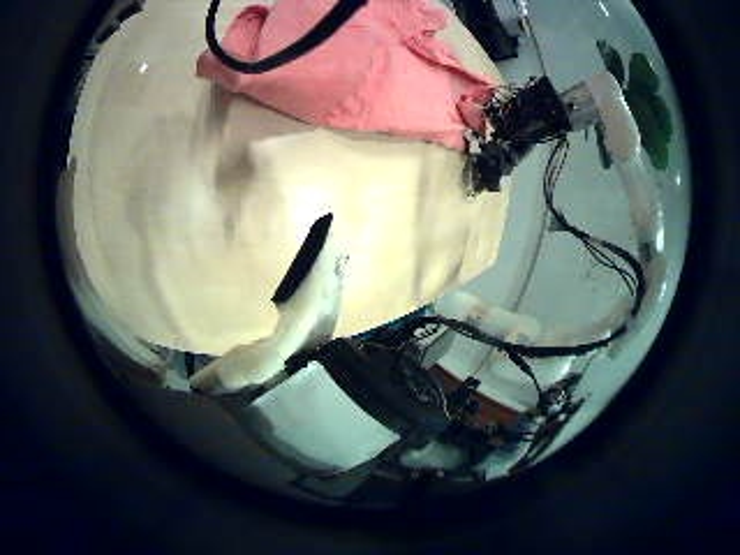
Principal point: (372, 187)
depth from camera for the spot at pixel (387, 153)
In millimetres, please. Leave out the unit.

241

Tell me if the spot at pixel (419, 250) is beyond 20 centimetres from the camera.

yes

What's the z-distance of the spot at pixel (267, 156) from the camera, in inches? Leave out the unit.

6.3

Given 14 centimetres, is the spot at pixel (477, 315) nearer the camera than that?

no

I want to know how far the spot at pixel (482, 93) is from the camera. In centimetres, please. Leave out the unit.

33.6

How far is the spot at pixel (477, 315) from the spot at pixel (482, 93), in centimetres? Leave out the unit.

55.1

